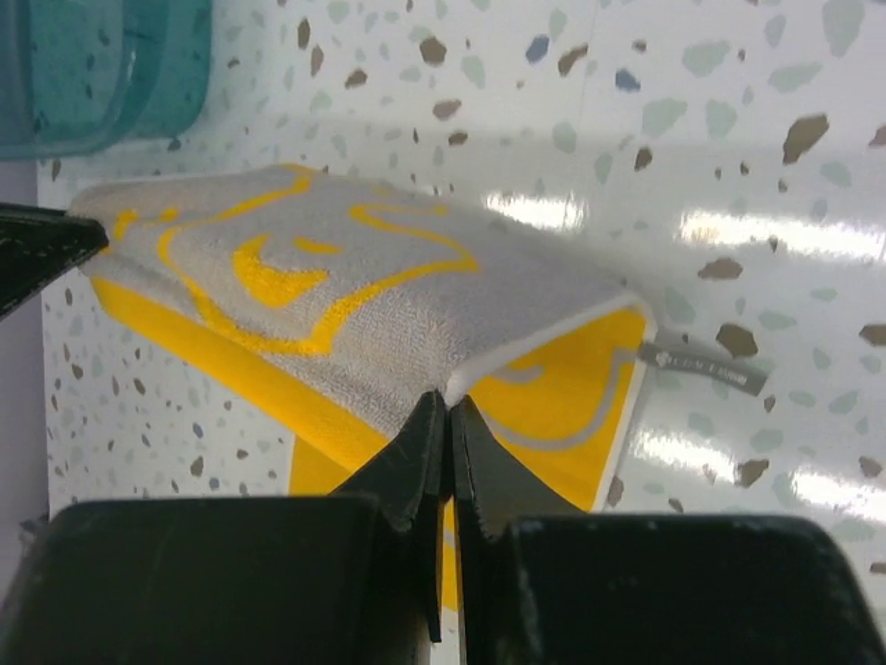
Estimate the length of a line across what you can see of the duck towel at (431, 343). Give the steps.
Real span ~ 29.4 cm
Endpoints: (87, 263), (635, 391)
Apparent span = sqrt((635 - 87)**2 + (391 - 263)**2) = 563 px
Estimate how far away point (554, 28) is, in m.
0.31
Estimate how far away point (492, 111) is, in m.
0.33
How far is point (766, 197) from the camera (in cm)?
26.8
